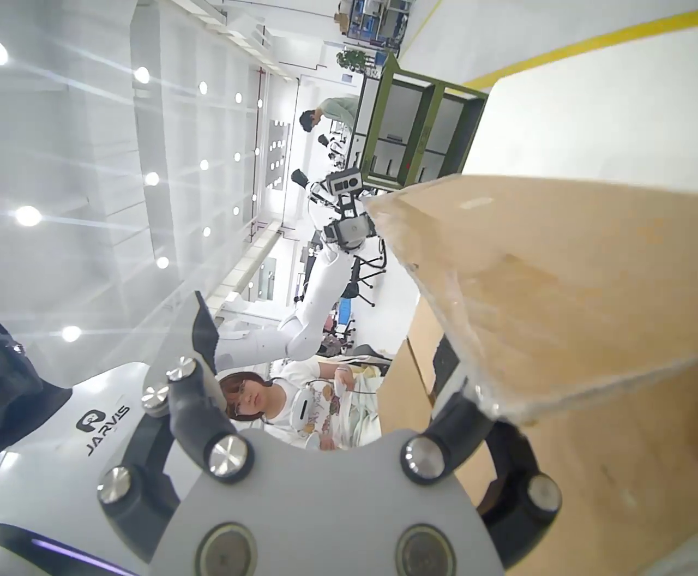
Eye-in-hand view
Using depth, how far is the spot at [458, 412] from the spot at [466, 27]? 10.8 ft
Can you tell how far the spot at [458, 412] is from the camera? 0.2 ft
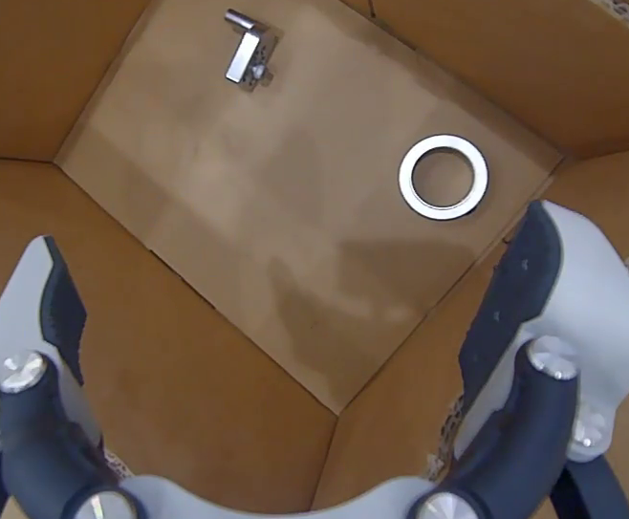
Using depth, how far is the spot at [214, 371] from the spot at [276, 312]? 0.2 ft
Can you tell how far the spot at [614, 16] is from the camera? 0.4 ft
